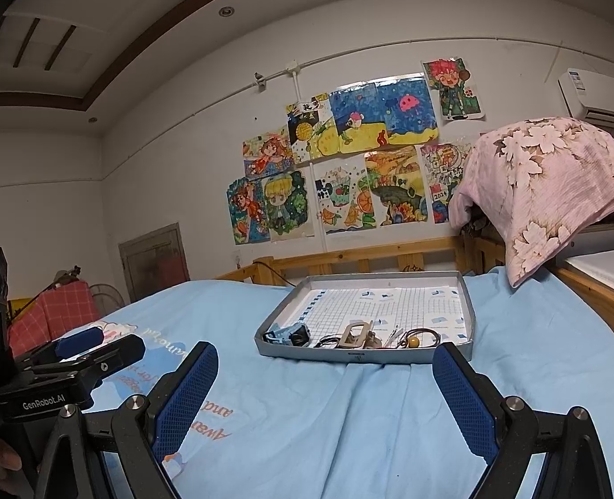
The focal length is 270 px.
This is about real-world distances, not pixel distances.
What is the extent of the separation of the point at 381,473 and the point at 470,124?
4.492ft

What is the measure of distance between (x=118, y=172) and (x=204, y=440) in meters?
2.556

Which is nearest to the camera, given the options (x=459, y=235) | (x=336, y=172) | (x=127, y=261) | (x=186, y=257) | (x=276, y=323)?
(x=276, y=323)

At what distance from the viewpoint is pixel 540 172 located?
0.374m

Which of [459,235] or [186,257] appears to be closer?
[459,235]

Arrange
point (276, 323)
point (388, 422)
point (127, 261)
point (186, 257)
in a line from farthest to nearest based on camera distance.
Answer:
point (127, 261) → point (186, 257) → point (276, 323) → point (388, 422)

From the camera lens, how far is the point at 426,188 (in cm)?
116.5

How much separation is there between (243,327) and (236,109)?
1.408m

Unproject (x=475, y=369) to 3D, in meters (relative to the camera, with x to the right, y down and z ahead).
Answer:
(0.203, 0.142, 0.261)

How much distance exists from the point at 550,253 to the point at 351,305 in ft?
1.307

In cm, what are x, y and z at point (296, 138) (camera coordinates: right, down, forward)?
(-5.7, -58.1, 135.5)

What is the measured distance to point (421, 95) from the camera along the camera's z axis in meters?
1.095

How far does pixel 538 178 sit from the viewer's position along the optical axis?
37.6 centimetres

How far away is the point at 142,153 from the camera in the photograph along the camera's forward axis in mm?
1824

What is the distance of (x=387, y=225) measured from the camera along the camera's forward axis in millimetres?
1258

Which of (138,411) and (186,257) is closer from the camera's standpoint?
(138,411)

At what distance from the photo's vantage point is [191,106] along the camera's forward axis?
5.203 ft

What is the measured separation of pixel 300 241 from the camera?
4.689 feet

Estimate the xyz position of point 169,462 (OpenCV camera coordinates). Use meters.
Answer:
(-0.141, 0.205, 0.182)

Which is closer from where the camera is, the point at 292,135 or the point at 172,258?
the point at 292,135

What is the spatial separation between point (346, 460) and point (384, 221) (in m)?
1.170

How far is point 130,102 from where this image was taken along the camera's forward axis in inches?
69.87

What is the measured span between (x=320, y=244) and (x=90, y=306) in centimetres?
188.0
